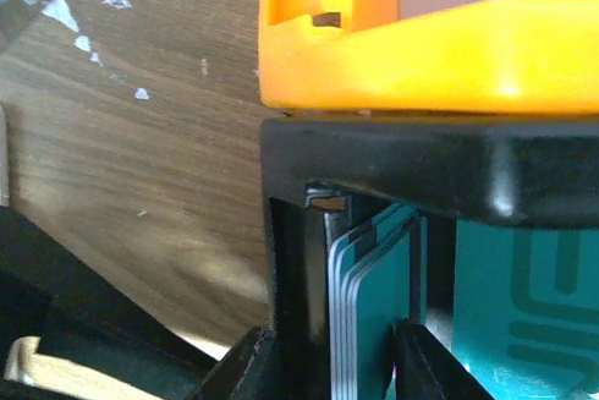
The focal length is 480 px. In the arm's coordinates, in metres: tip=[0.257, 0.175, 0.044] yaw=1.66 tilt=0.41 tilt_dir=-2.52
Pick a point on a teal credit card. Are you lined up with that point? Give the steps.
Teal credit card: at (589, 329)
Spot straight below the gripper: (336, 352)
Error right in the image: about 0.051 m
Error up in the image: about 0.000 m
Image right, in the arm's axes = (cos(yaw), sin(yaw)) = (cos(1.66), sin(1.66)) = (-0.089, 0.996)
Image up, in the arm's axes = (-sin(yaw), cos(yaw)) = (-0.996, -0.089)
Move = error right * image right + error up * image up = 0.051 * (-0.089, 0.996) + 0.000 * (-0.996, -0.089) = (-0.005, 0.051) m
Goal = tip + move = (0.257, 0.175) + (-0.005, 0.051) = (0.252, 0.226) m
Length of the move = sqrt((-0.005)^2 + 0.051^2) = 0.051 m
Lined up (within 0.02 m)? 0.051 >= 0.02, so no
